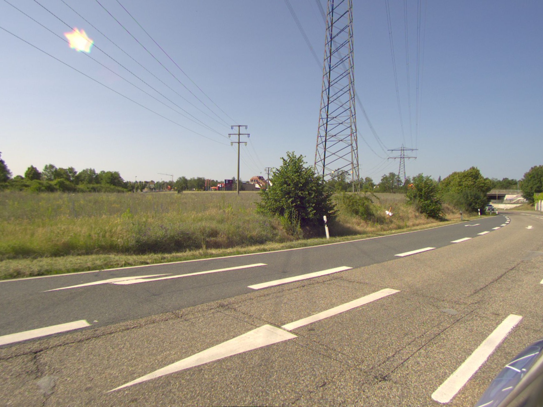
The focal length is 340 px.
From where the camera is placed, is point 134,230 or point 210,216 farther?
point 210,216

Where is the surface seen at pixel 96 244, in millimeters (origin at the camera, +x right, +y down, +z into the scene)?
(-5173, 1173, 9606)

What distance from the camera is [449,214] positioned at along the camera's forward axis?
43.1m

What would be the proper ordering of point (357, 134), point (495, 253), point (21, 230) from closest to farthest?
point (21, 230) < point (495, 253) < point (357, 134)

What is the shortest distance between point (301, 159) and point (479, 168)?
60.2 meters

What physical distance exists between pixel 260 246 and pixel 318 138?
141 feet

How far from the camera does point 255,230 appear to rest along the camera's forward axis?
14.6 metres

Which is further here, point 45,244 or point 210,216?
point 210,216

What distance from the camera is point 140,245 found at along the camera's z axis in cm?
1015

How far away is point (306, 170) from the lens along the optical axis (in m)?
18.0

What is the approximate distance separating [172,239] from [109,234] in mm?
2020

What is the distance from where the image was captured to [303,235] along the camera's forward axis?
16375 mm

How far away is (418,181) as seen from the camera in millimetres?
37760

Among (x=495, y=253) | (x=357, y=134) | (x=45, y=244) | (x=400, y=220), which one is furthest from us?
(x=357, y=134)

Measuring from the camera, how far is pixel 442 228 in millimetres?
23949

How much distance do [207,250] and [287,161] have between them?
8700 millimetres

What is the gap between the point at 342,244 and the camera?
13.3 m

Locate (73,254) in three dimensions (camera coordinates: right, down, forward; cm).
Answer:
(-535, 134, 875)

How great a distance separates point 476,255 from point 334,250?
4037 millimetres

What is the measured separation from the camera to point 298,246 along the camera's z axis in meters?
12.4

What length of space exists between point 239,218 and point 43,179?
75.7m

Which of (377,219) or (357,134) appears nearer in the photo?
(377,219)

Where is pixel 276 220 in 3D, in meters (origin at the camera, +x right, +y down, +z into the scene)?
(0.25, 0.79, 16.75)
